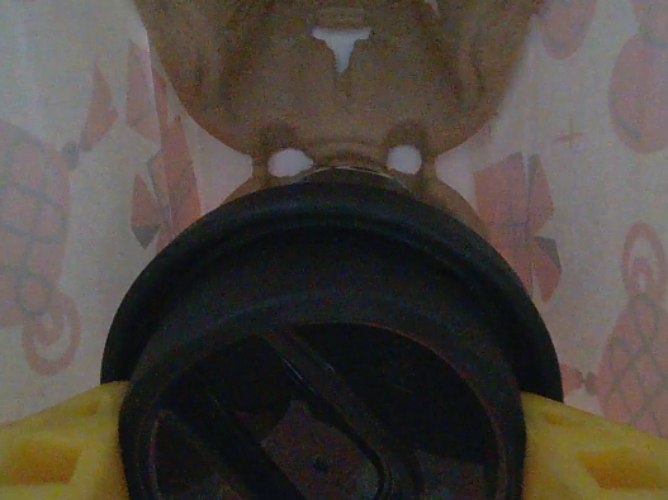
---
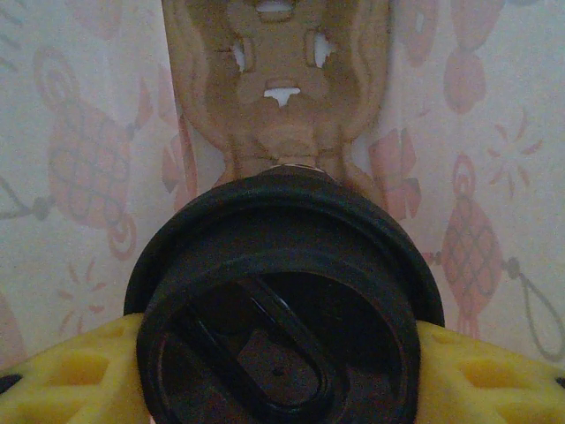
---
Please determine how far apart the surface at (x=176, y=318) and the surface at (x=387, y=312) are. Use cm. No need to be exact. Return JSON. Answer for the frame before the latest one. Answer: {"result_cm": 3}
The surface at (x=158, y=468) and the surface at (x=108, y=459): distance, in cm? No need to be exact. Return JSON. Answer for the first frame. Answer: {"result_cm": 1}
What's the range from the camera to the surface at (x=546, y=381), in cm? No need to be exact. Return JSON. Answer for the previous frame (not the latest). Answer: {"result_cm": 9}
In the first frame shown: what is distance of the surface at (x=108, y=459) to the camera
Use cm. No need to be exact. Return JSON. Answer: {"result_cm": 7}
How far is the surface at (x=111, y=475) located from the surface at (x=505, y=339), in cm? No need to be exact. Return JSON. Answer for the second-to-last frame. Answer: {"result_cm": 7}
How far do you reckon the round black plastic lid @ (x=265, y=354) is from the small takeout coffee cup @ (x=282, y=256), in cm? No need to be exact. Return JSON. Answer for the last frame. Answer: {"result_cm": 3}
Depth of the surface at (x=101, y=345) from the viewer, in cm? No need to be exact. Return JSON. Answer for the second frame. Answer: {"result_cm": 7}
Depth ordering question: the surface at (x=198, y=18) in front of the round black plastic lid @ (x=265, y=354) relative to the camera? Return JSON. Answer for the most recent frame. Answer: {"result": false}
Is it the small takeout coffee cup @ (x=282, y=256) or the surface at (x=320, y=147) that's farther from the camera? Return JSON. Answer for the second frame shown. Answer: {"result": "surface at (x=320, y=147)"}
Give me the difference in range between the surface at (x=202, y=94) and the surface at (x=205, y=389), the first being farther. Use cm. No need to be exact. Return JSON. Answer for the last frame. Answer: {"result_cm": 10}
